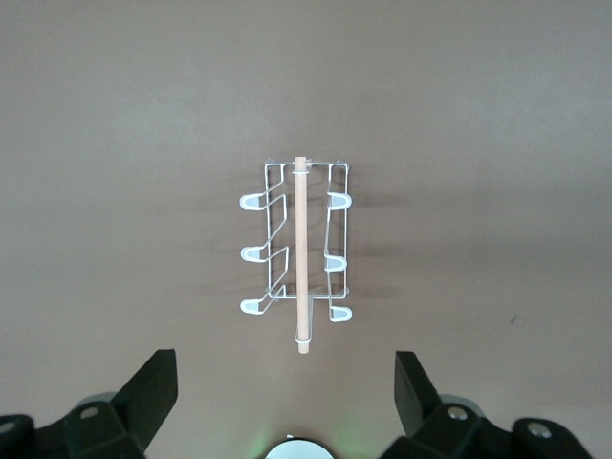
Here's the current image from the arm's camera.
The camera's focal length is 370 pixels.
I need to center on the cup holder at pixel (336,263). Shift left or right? right
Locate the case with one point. not visible
